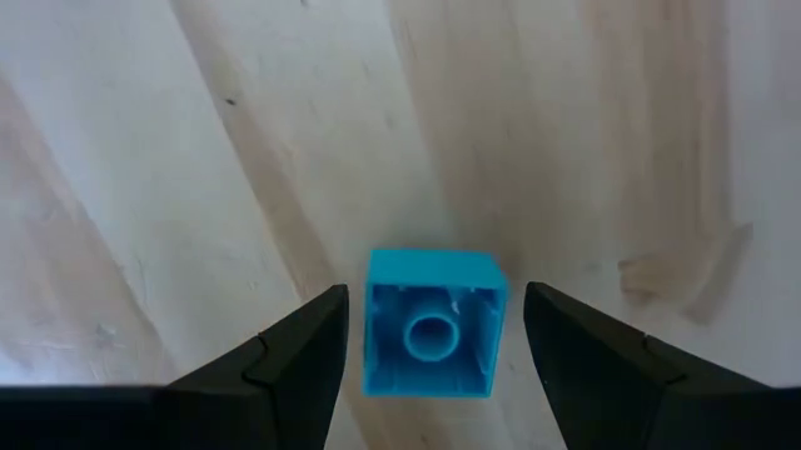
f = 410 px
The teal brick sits 4 inches from the camera.
